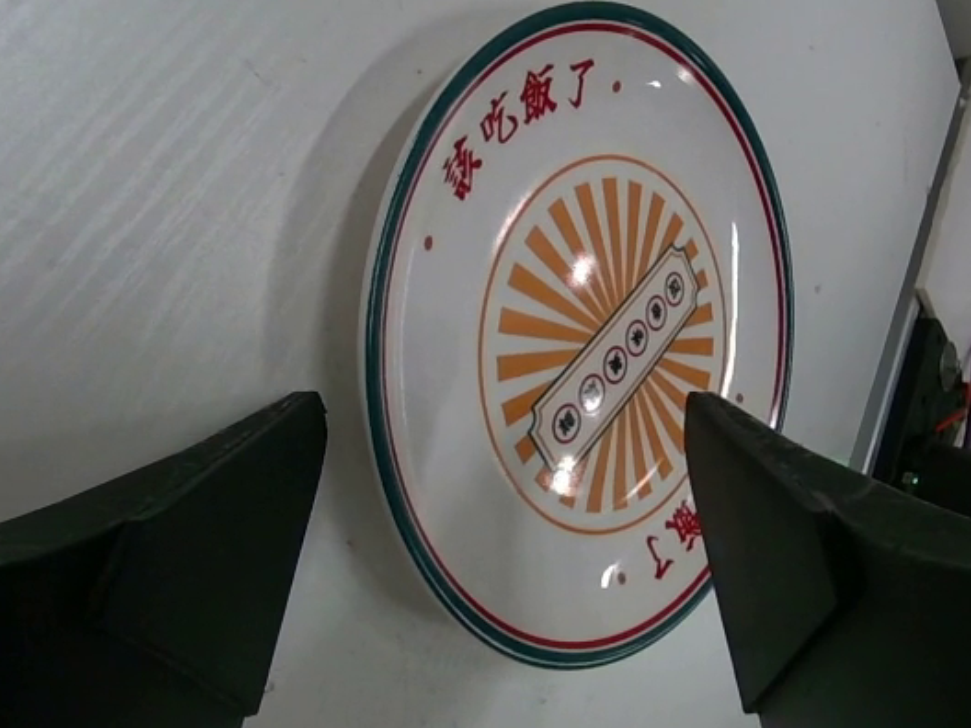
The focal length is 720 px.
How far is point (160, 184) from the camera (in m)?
0.125
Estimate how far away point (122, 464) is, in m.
0.123
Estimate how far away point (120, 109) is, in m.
0.120
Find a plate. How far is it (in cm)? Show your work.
Position in the image: (580, 267)
Opposite edges: (576, 4), (576, 666)
Apparent span = 666 - 4 = 662 px
True span ~ 16.8 cm
Distance = focal length * true span / apparent span = 720 * 16.8 / 662 = 18.3 cm
